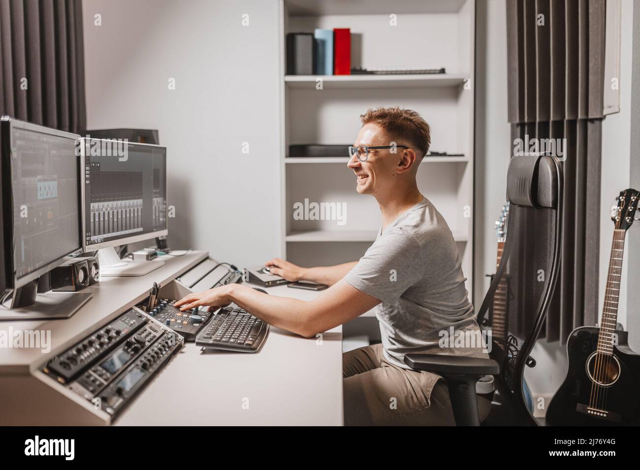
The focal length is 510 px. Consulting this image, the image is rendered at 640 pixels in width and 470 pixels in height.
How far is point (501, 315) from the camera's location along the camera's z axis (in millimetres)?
1549

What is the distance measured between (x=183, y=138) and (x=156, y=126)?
6.3 inches

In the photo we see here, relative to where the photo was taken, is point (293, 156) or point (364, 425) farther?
point (293, 156)

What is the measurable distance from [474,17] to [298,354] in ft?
6.30

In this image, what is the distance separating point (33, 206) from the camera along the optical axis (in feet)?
3.91

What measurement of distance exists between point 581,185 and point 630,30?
2.16 ft

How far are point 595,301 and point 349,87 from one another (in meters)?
1.60

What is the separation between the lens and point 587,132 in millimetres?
2262

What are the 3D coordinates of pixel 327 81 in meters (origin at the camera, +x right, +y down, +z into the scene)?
(0.04, -0.76, 2.51)

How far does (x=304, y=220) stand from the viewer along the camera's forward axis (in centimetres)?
285

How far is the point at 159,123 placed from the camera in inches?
109

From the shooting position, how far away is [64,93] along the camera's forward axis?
2.44m

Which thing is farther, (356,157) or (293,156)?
(293,156)

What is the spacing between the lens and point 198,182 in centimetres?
280

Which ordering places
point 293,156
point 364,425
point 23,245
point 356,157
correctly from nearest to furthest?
1. point 23,245
2. point 364,425
3. point 356,157
4. point 293,156

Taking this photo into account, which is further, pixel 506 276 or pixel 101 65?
pixel 101 65

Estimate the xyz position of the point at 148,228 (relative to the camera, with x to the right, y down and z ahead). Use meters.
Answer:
(-0.74, -0.03, 2.17)

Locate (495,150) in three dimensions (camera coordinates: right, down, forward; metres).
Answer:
(0.93, -0.45, 2.70)

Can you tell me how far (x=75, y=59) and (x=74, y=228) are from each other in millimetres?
1425

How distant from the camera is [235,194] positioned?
2811 mm

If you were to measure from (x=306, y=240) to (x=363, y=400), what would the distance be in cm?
128

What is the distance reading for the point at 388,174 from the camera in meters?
1.58
